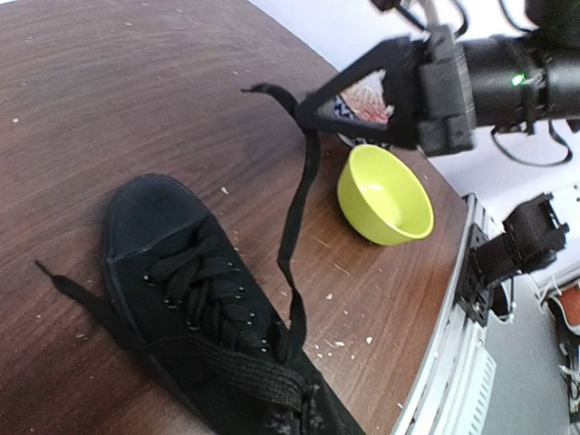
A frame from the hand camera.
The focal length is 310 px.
<question>I'd like the distance from the camera to the spot at pixel (403, 390).</question>
<answer>about 240 mm</answer>
<question>Which of the spot at pixel (165, 205) or the spot at pixel (373, 264) is the shorter distance from the camera?</question>
<answer>the spot at pixel (165, 205)</answer>
<question>I want to know how far the spot at pixel (403, 390) is from the spot at pixel (396, 204).</question>
<answer>about 203 mm</answer>
<question>The spot at pixel (488, 135) and the spot at pixel (373, 264): distance?</question>
<answer>about 411 mm</answer>
<question>Is it the spot at pixel (488, 135) or the spot at pixel (468, 139) that's closer to the camera?</question>
<answer>the spot at pixel (468, 139)</answer>
<question>What's the camera depth reading for the spot at pixel (129, 54)?</question>
<answer>about 279 mm</answer>
